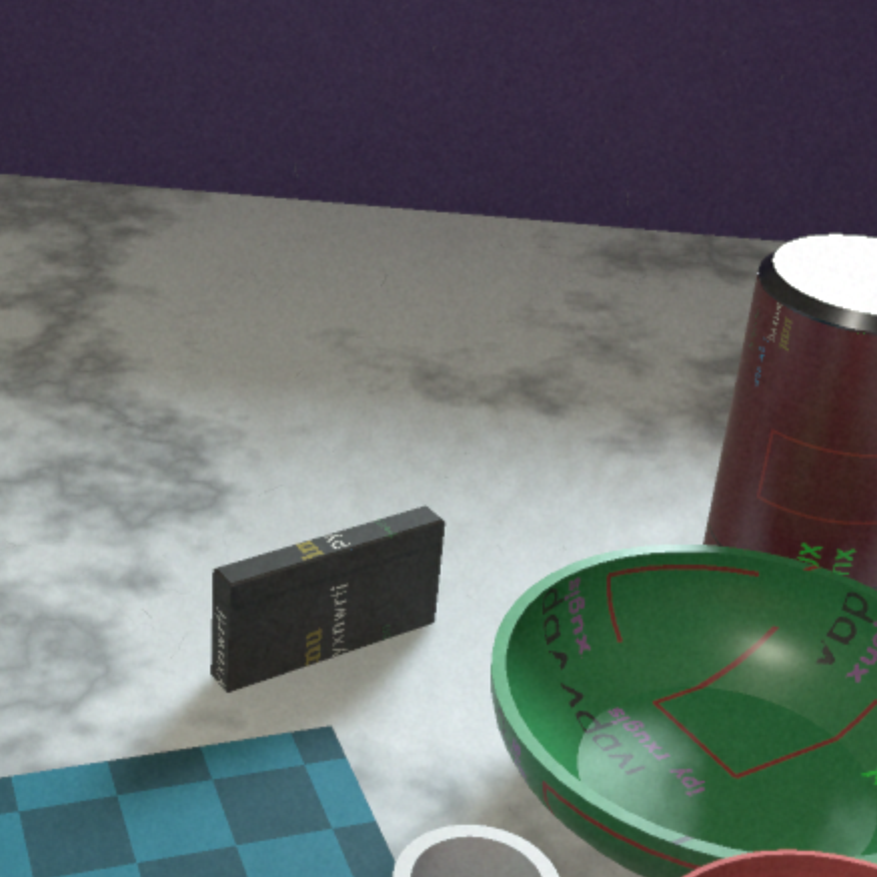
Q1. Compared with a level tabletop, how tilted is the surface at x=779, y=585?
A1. 79°

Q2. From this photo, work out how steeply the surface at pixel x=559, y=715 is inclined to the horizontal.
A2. 35°

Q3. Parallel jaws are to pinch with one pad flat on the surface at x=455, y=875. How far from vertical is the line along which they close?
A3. 89°

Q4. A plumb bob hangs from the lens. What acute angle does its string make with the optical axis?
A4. 60°

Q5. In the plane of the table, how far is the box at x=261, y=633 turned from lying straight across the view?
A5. 35°

